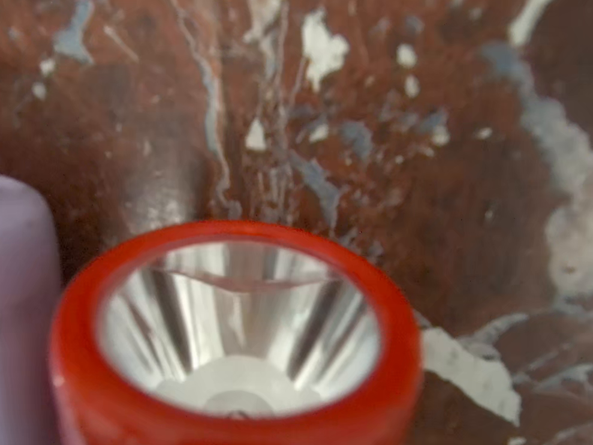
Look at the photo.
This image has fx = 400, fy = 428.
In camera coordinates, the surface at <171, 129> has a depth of 2.7 inches.
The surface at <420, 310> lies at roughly 3.0 inches from the camera.
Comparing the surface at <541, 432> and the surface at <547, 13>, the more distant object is the surface at <541, 432>.
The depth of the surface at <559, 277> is 2.8 inches.
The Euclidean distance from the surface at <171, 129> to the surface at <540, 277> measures 2.6 inches.
